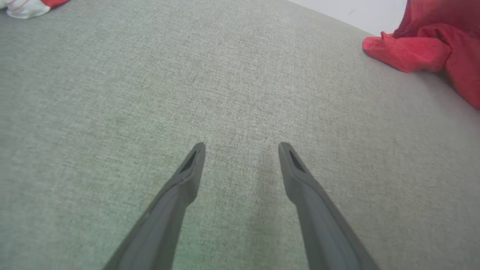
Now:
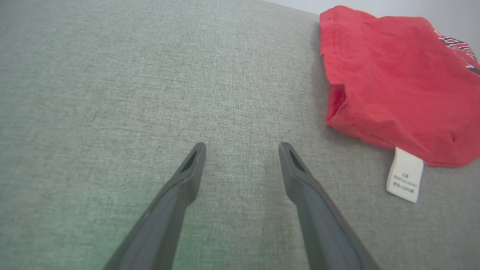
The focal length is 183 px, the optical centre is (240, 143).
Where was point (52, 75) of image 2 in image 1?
[157, 43]
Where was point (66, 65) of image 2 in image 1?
[167, 38]
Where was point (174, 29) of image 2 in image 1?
[246, 23]
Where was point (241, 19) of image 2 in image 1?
[298, 24]
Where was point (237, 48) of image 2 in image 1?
[296, 47]
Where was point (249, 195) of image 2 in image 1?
moved
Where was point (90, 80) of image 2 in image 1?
[186, 52]
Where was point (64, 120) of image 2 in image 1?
[169, 77]
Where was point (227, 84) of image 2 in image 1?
[289, 73]
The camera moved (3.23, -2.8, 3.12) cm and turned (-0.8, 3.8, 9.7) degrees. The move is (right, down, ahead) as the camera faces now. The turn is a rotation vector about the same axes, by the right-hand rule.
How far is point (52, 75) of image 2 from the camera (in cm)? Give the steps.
In image 1: (157, 43)
Lens distortion: too large to triangulate
Depth ~ 11.5 cm
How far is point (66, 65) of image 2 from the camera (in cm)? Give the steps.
In image 1: (167, 38)
Lens distortion: too large to triangulate
Depth ~ 12.1 cm
